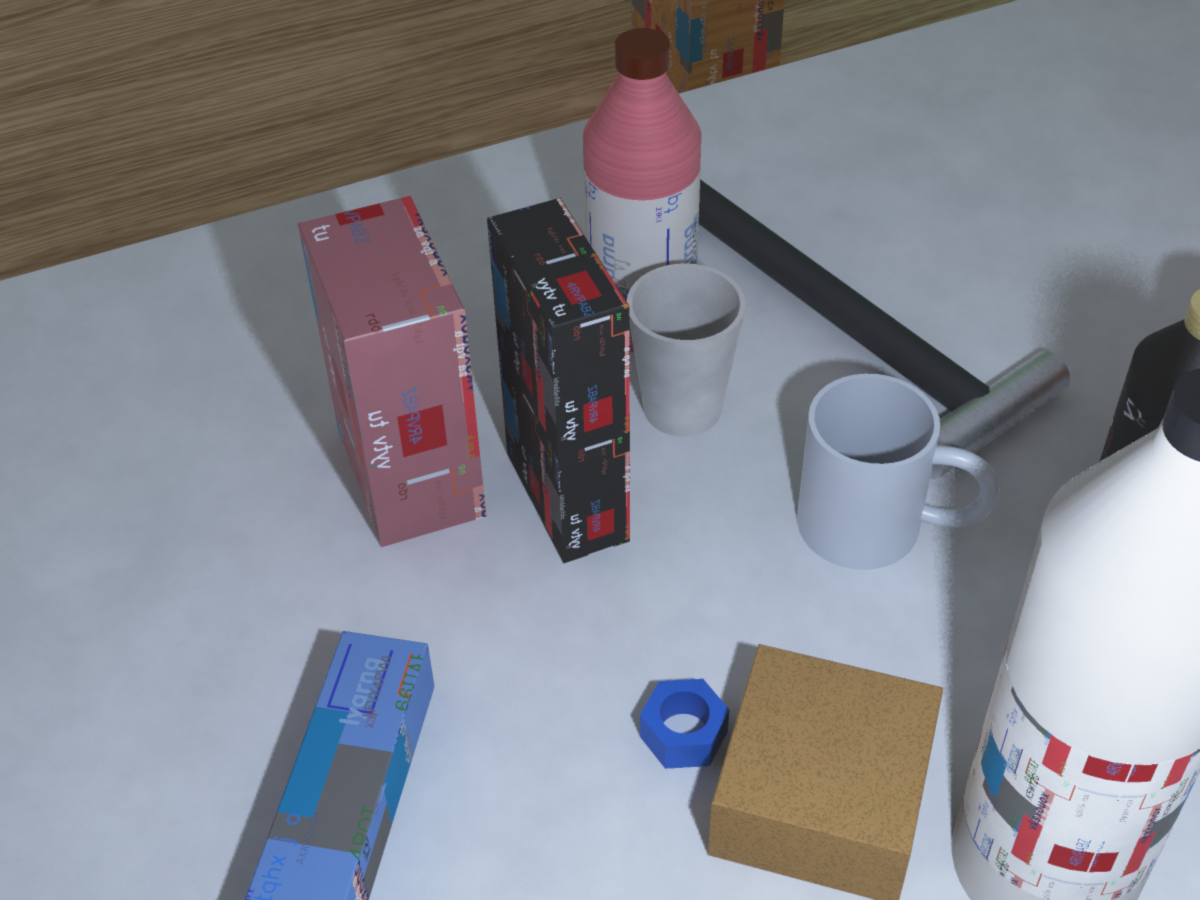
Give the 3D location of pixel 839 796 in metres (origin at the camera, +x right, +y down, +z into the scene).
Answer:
(0.109, 0.157, 0.737)

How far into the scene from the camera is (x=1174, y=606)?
1.847 feet

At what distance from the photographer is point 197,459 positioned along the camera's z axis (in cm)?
95.0

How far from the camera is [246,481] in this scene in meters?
0.938

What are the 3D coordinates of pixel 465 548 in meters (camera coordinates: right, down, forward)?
(-0.075, 0.055, 0.901)

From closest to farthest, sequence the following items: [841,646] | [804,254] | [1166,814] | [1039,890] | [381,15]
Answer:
[1166,814] → [1039,890] → [841,646] → [804,254] → [381,15]

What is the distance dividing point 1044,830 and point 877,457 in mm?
284

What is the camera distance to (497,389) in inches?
38.77

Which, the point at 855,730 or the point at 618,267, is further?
the point at 618,267

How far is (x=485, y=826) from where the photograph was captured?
2.574 ft

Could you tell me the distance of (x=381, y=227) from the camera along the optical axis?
2.763 feet

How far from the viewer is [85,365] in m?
1.005

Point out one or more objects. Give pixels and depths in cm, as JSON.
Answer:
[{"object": "cup", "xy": [684, 367], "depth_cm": 90.3}]

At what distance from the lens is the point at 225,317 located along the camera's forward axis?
1.032 meters

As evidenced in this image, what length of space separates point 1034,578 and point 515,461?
1.267ft

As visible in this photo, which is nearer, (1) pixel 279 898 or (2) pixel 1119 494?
(2) pixel 1119 494

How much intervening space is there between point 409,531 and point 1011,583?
1.083 feet

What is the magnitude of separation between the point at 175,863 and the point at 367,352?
261mm
